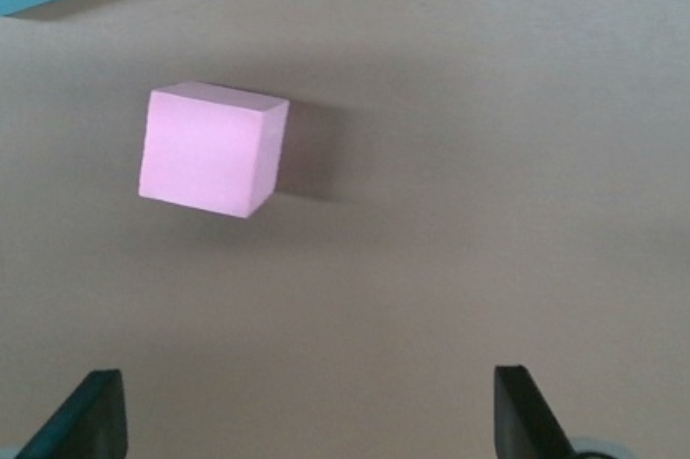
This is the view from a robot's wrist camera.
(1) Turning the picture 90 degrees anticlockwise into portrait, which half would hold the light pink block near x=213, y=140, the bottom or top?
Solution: Bottom
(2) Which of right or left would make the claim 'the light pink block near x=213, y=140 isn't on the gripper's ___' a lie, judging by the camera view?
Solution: Left
